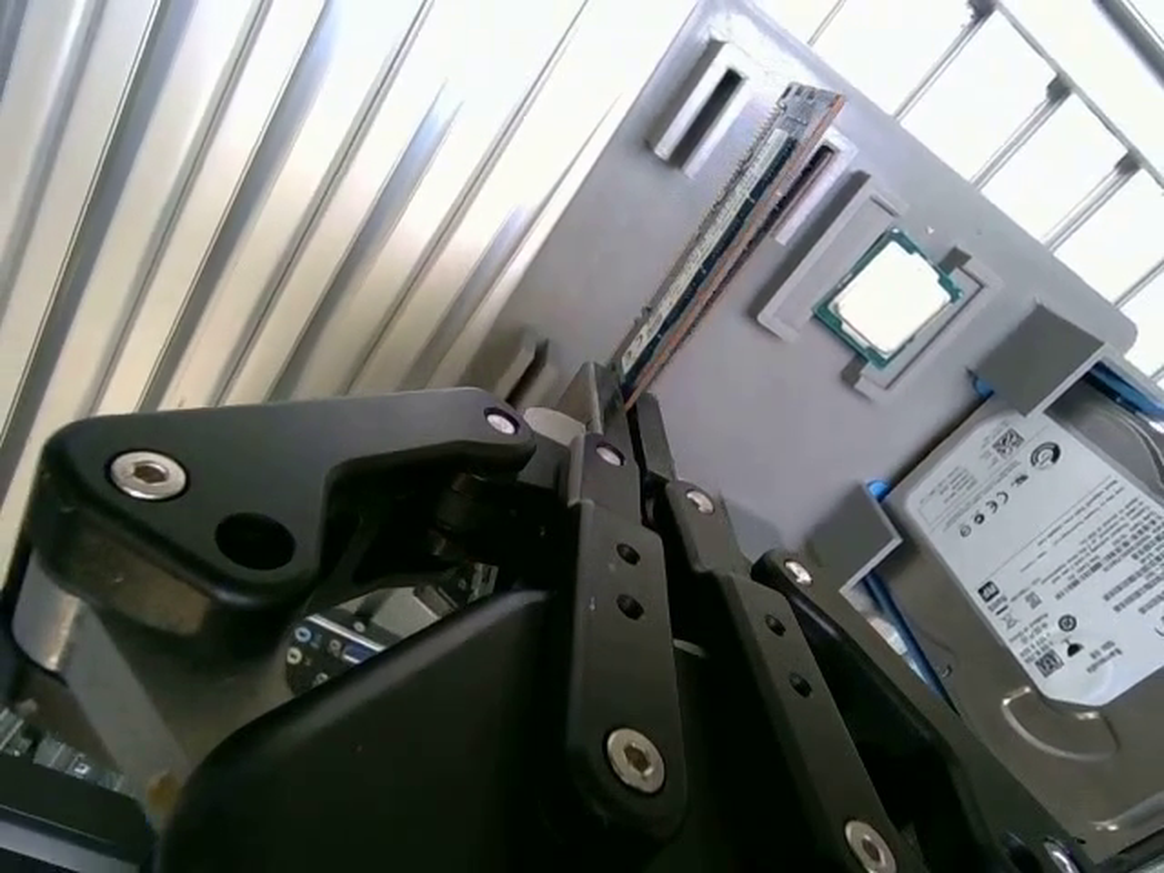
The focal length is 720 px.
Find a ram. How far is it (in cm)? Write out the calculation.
Pixel: (728, 210)
Endpoints: (631, 386), (819, 90)
Size in the image = sqrt((819 - 631)**2 + (386 - 90)**2) = 351 px
Actual size ~ 6.6 cm
Distance from the camera = focal length * actual size / size in the image = 720 * 6.6 / 351 = 13.5 cm
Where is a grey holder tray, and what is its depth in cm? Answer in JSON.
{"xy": [728, 417], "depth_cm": 28.1}
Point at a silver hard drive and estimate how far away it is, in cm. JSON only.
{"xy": [1044, 546], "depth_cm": 22.6}
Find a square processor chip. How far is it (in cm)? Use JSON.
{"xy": [895, 293], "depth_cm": 24.5}
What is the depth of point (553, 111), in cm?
23.1
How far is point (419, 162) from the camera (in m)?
0.24
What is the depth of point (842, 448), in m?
0.29
